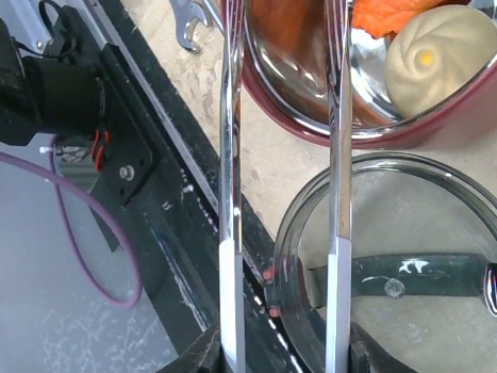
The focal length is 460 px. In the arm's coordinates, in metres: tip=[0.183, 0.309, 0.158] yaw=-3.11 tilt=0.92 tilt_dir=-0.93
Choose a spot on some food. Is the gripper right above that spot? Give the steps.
Food: pixel (445, 45)
Where the gripper would land: (436, 273)
Error right in the image ≈ 0.014 m
Error up in the image ≈ 0.112 m
Image right, in the arm's axes = (cos(yaw), sin(yaw)) = (cos(-3.11), sin(-3.11)) = (-1.000, -0.032)
Image up, in the arm's axes = (-sin(yaw), cos(yaw)) = (0.032, -1.000)
Move = error right * image right + error up * image up = 0.014 * (-1.000, -0.032) + 0.112 * (0.032, -1.000) = (-0.010, -0.112) m
Target = tip + move = (0.183, 0.309) + (-0.010, -0.112) = (0.173, 0.197) m
Distance to move = sqrt((-0.010)^2 + (-0.112)^2) = 0.112 m
Lined up (within 0.02 m)? 0.112 >= 0.02, so no
